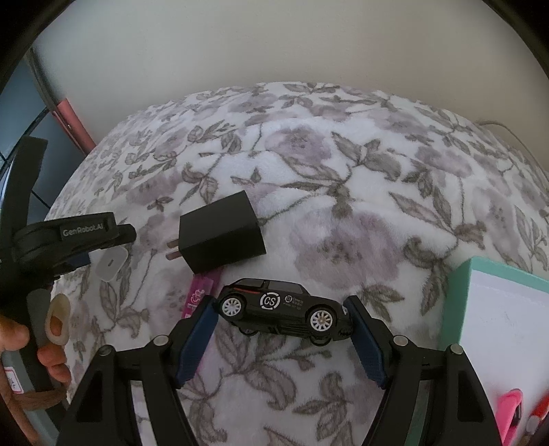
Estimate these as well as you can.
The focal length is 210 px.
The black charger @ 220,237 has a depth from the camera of 11.5cm.
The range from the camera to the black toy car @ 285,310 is 9.1cm.
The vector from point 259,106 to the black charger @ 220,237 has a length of 23.5cm.
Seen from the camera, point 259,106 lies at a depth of 25.4cm.
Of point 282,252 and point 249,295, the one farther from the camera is point 282,252.
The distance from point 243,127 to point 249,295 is 21.7cm.
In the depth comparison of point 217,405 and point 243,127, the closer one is point 217,405.
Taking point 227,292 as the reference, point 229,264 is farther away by 4.1cm.
